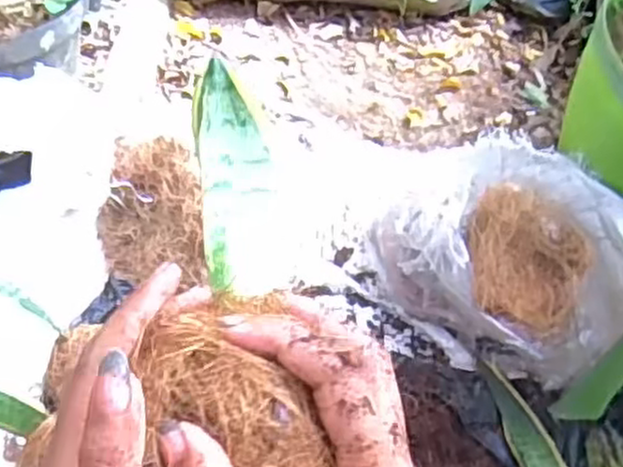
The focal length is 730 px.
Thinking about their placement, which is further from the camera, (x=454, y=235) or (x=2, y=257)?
(x=454, y=235)

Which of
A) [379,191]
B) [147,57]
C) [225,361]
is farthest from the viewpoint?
[147,57]

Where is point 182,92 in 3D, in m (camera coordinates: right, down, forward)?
(-0.210, -0.229, 1.171)

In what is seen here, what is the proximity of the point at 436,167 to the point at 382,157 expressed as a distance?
0.08m

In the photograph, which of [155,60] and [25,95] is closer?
[25,95]

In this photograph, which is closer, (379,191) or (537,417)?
(537,417)

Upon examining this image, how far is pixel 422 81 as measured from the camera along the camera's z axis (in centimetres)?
127.2

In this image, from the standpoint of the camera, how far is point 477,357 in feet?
3.03

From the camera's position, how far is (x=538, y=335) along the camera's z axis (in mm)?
877

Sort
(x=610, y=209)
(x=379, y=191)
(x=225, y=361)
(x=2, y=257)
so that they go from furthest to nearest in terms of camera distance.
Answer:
(x=379, y=191) → (x=610, y=209) → (x=2, y=257) → (x=225, y=361)

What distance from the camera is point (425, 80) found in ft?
4.20

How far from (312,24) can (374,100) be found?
23.0 centimetres

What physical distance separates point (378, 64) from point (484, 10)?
0.27m

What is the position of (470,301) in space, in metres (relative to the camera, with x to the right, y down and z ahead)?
(0.180, 0.077, 0.857)

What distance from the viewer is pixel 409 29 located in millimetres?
1368

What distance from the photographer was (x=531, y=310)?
87.4cm

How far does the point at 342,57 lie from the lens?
50.91 inches

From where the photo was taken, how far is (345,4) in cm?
136.5

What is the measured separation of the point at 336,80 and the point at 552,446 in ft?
2.21

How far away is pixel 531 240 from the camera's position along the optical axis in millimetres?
870

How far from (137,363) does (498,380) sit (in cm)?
72.8

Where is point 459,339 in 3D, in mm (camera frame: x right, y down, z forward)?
(181, 130, 930)

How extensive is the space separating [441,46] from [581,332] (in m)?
0.63
